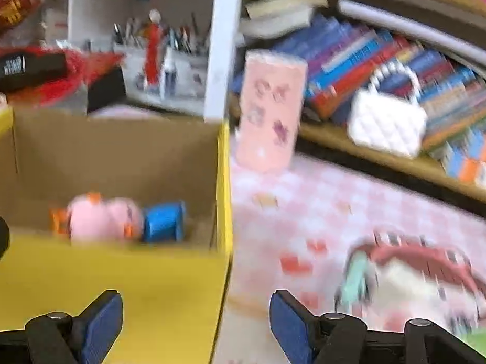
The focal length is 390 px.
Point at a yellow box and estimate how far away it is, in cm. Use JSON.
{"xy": [25, 162], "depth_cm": 41.0}
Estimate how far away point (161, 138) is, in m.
0.39
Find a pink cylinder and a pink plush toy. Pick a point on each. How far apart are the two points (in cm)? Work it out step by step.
Pink cylinder: pixel (276, 79), depth ≈ 49.2 cm
Pink plush toy: pixel (89, 219), depth ≈ 34.5 cm
Difference across the image ≈ 26.9 cm
Depth difference = 49.2 − 34.5 = 14.7 cm
Straight-line distance = √(difference across the image² + depth difference²) = √(26.9² + 14.7²) = 30.7 cm
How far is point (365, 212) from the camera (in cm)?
49.4
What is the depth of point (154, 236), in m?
0.38
